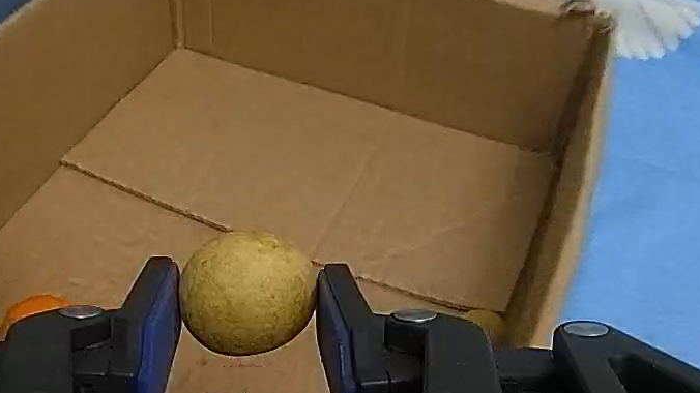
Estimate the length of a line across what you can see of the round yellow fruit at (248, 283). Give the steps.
Actual size: about 2.2 cm
Edges: (248, 232), (248, 355)
Size in the image = 355 - 232 = 123 px
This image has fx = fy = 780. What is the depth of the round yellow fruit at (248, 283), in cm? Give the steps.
Distance from the camera = focal length * actual size / size in the image = 780 * 2.2 / 123 = 14.0 cm
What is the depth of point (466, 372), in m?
0.082
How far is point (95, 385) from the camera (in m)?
0.093
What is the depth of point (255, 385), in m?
0.328
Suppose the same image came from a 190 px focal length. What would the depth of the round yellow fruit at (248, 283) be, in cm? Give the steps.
Distance from the camera = focal length * actual size / size in the image = 190 * 2.2 / 123 = 3.4 cm
